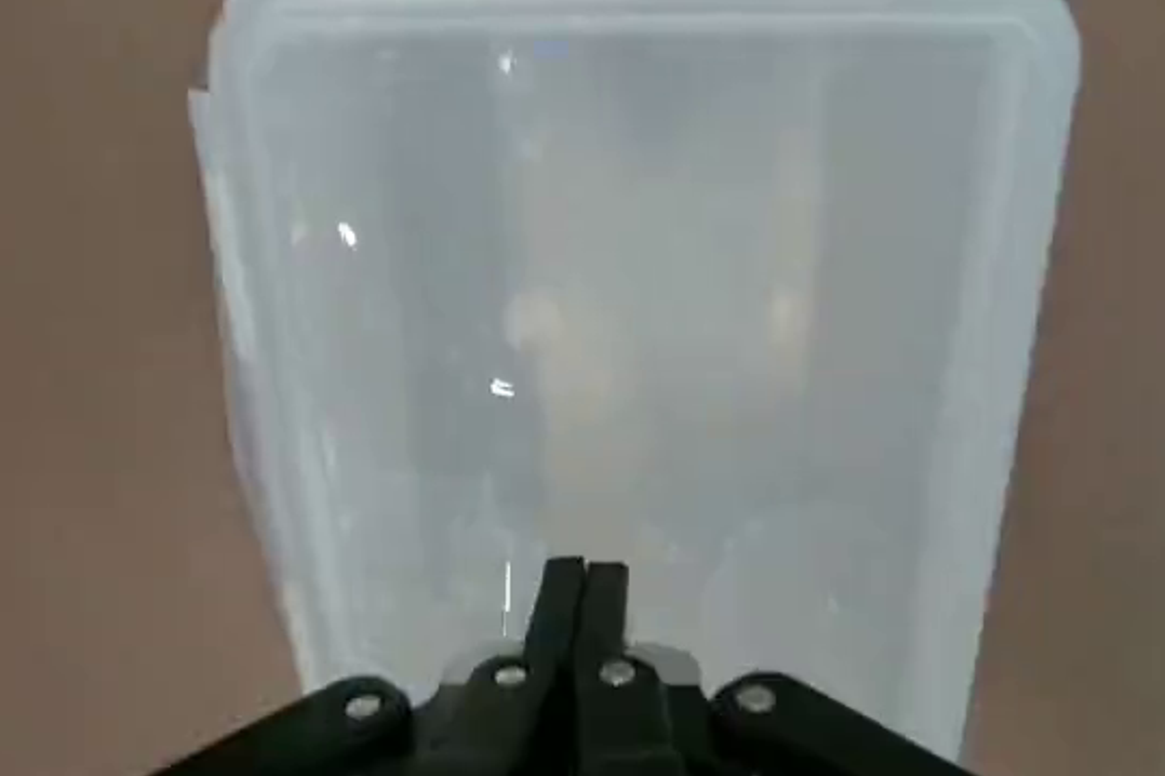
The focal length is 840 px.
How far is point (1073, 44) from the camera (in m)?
0.230
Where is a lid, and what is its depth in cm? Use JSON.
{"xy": [619, 303], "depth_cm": 25.8}
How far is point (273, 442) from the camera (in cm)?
26.0
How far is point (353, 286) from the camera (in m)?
0.253
